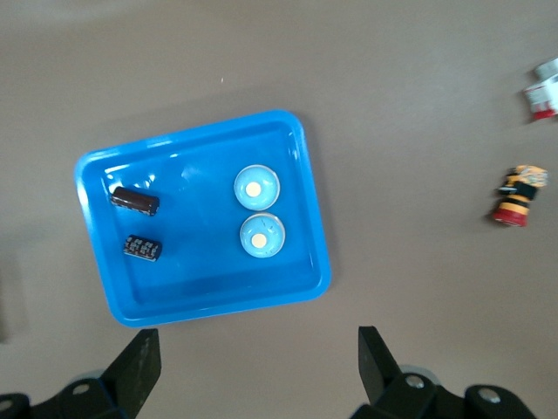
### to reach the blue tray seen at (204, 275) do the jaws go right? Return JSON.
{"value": false}

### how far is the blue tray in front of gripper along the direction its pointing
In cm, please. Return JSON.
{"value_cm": 33.9}

